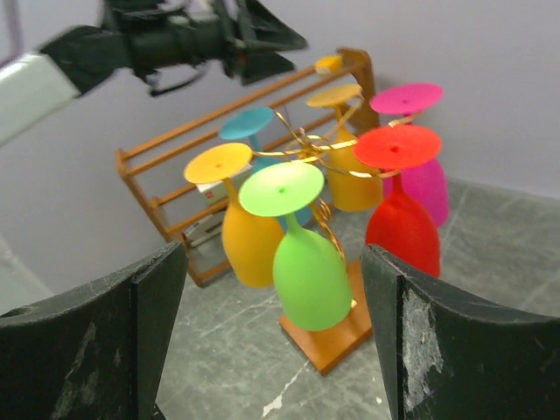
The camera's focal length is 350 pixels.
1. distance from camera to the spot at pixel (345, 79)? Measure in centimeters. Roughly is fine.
Depth: 71 centimeters.
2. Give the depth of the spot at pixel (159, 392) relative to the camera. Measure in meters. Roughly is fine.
It's 0.56 meters away.
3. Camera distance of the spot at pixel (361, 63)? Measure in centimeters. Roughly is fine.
Depth: 64 centimeters.
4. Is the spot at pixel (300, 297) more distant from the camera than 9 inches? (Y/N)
Y.
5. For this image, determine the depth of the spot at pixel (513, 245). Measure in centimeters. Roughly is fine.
About 59 centimeters from the camera.
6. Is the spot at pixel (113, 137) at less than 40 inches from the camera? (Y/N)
Y.
